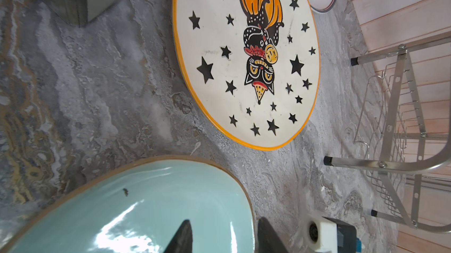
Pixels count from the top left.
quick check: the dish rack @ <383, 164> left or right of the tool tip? right
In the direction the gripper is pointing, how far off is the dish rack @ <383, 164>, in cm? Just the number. 14.4
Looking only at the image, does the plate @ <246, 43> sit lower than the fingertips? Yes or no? No.
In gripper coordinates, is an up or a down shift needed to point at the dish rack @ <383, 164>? down
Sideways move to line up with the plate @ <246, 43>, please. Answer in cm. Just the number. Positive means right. +2.7
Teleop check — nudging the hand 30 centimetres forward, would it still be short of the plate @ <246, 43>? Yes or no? No.
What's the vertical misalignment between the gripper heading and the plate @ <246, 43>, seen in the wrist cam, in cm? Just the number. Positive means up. +7.6
